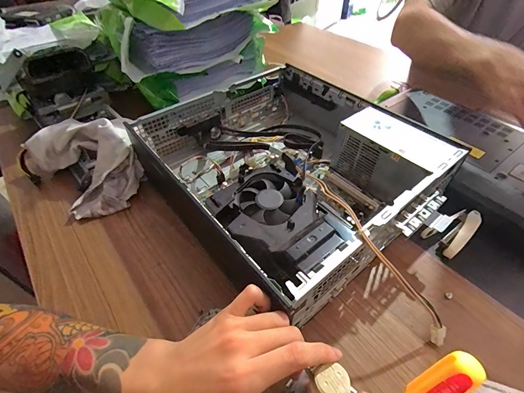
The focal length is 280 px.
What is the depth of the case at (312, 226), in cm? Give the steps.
Endpoints: (128, 123), (301, 327)
Physical span ≈ 41.1 cm
Span in the image = √((301 - 128)² + (327 - 123)²) = 267 px
Distance = focal length × physical span / span in the image = 280 × 41.1 / 267 = 43.1 cm
